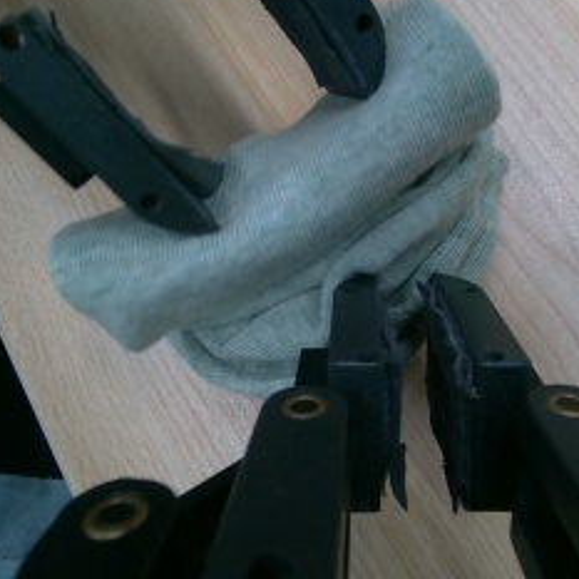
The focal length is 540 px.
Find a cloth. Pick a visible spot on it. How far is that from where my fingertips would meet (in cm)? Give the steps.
Where the fingertips would meet: pixel (399, 312), depth: about 11.2 cm
Cloth: pixel (359, 192), depth: about 8.7 cm
Forward = object depth - fingertip depth = 8.7 - 11.2 = -2.5 cm
Right of the fingertips: about -0.8 cm
Down from the fingertips: about -2.1 cm
Total distance = sqrt(forward^2 + right^2 + down^2) = sqrt((-2.5)^2 + (-0.8)^2 + (-2.1)^2) = 3.4 cm
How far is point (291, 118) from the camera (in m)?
0.14
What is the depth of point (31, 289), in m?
0.13
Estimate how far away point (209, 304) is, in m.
0.09
